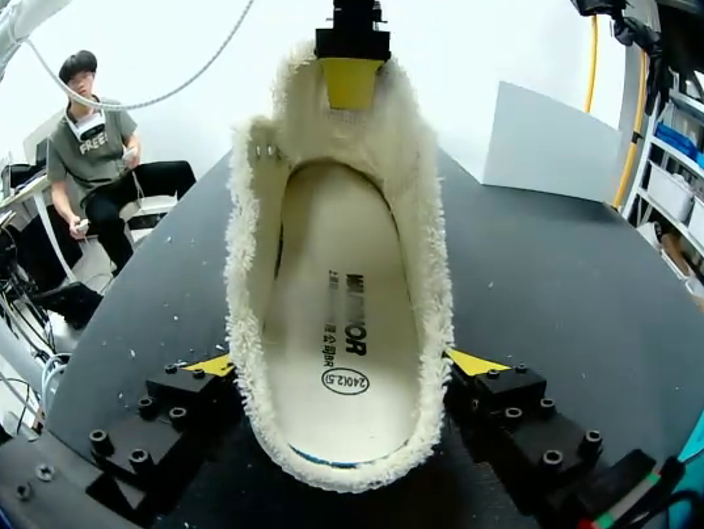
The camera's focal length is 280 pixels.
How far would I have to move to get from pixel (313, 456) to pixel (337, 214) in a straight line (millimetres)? ~115 millimetres
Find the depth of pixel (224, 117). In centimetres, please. ~121.9 centimetres
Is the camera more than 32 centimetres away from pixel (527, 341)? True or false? false
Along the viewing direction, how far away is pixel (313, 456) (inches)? ~2.8 inches
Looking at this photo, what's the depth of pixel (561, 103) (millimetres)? ~241 millimetres
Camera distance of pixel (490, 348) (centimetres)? ~13.8 centimetres
